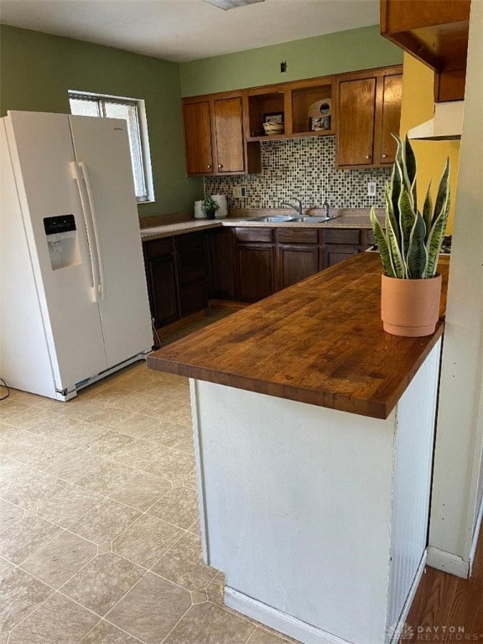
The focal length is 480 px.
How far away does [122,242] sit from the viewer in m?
3.41

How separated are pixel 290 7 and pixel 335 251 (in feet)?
6.10

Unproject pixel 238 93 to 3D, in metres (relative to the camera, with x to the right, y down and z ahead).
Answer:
(-0.03, -2.20, 4.63)

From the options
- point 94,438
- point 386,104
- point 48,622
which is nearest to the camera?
point 48,622

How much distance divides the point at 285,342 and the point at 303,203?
150 inches

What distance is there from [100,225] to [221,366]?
92.8 inches

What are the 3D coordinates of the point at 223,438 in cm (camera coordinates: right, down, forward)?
(-5, 33, 136)

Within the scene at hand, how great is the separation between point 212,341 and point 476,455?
928 mm

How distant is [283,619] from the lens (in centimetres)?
146

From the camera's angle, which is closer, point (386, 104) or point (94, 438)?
point (94, 438)

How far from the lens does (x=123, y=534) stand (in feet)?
6.37

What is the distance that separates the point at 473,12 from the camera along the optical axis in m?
1.16

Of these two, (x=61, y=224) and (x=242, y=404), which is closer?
(x=242, y=404)

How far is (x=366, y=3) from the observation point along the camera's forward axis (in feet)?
11.3

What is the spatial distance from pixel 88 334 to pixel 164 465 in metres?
1.22

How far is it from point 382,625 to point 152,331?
2912 millimetres

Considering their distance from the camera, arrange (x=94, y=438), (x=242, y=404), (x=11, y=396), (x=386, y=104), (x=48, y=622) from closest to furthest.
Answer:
1. (x=242, y=404)
2. (x=48, y=622)
3. (x=94, y=438)
4. (x=11, y=396)
5. (x=386, y=104)

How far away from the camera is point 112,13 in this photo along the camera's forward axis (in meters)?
3.32

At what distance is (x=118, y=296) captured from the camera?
3414 mm

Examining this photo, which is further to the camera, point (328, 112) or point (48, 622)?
point (328, 112)

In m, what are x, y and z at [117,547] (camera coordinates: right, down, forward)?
(-0.48, 0.88, 1.87)

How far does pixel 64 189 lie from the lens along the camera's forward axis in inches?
116

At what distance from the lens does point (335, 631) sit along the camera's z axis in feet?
4.44
